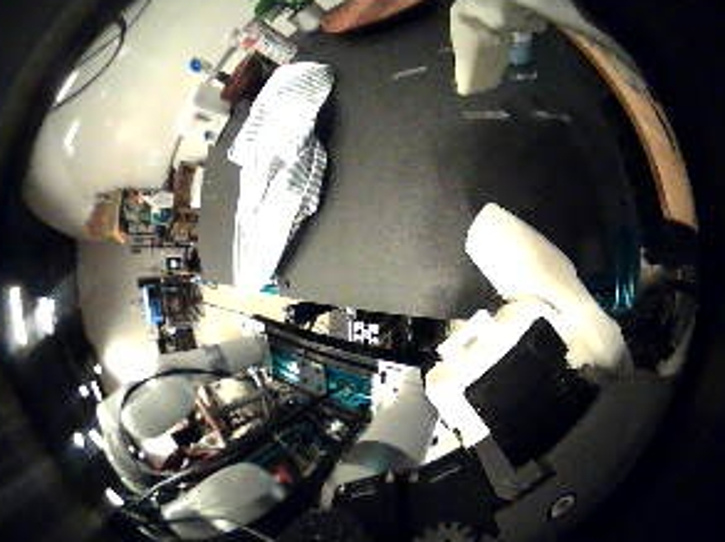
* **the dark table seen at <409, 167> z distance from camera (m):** 0.190
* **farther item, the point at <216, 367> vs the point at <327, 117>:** point at <216, 367>
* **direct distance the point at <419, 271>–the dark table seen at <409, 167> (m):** 0.117
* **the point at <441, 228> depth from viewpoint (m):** 0.179
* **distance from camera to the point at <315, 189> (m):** 0.230
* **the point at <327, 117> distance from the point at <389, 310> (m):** 0.311
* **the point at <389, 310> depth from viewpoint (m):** 0.213
